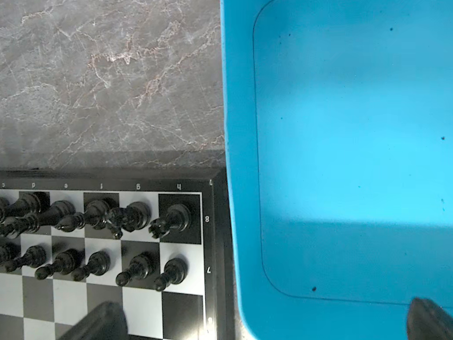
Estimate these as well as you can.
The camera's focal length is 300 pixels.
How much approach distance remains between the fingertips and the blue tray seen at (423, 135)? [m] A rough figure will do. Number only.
0.10
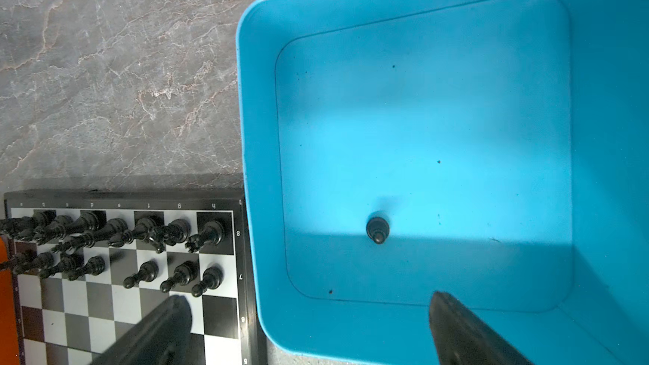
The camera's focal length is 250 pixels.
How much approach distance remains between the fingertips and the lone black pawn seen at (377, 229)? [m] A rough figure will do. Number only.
0.07
